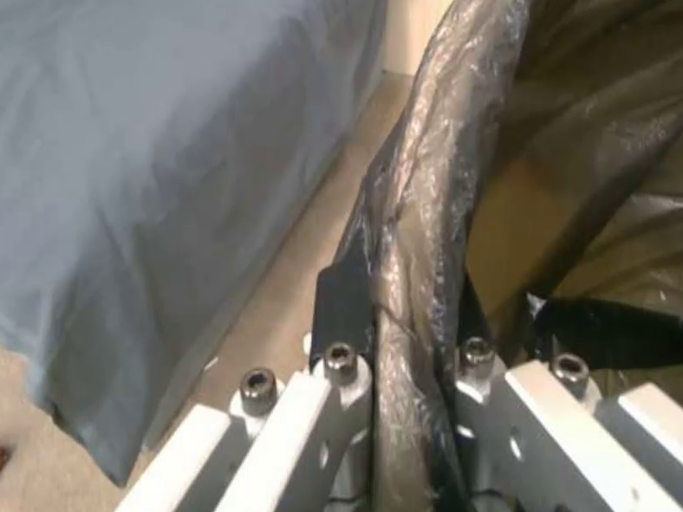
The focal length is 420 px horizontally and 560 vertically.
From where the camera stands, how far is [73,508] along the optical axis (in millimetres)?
538

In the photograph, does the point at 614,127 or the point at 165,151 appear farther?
the point at 165,151

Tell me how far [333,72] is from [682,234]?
0.510m

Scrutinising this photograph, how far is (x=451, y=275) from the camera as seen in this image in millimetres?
105

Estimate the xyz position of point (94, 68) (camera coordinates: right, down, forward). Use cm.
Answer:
(-29.2, -16.6, 50.1)

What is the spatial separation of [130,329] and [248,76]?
242mm

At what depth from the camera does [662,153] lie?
186 mm

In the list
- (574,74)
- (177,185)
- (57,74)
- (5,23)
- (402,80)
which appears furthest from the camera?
(402,80)

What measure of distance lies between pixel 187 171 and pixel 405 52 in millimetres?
679

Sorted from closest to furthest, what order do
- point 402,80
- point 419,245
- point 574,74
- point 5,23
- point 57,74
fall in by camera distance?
1. point 419,245
2. point 574,74
3. point 57,74
4. point 5,23
5. point 402,80

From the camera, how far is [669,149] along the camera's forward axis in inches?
7.28

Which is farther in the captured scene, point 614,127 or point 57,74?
point 57,74

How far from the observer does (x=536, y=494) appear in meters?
0.082

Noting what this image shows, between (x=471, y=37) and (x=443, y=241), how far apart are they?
4.4 cm

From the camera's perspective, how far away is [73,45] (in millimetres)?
539

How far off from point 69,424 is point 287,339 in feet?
0.990

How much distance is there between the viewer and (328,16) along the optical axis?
1.976ft

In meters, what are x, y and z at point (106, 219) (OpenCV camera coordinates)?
(-0.207, -0.024, 0.377)

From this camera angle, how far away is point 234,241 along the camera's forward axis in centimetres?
52.0

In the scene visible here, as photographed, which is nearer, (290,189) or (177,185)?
(177,185)

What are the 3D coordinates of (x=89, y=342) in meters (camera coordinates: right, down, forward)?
(-0.220, 0.057, 0.376)

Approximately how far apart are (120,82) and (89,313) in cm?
21.4

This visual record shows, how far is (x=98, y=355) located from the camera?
15.20 inches
